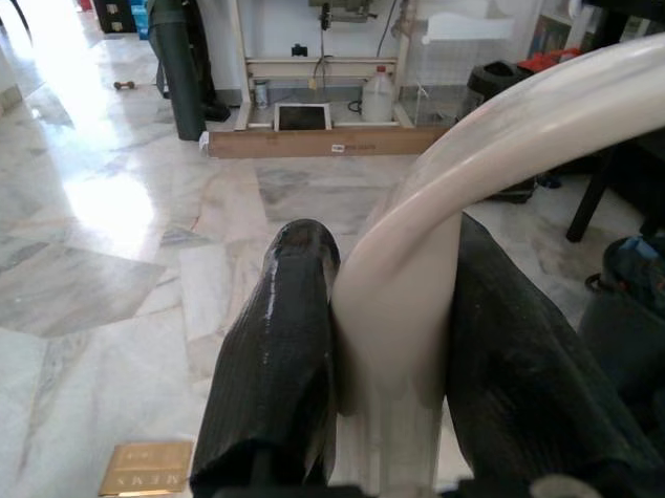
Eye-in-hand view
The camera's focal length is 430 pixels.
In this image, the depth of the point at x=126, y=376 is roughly 90.8 centimeters.
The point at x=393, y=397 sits 7.3 centimeters from the camera.
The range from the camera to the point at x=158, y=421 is 83.2 centimeters.
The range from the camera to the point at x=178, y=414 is 84.4 centimeters.
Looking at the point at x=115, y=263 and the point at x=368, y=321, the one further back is the point at x=115, y=263.
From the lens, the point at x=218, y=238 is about 128.3 centimeters away.
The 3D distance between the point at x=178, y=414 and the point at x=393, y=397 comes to 88.5 centimeters.
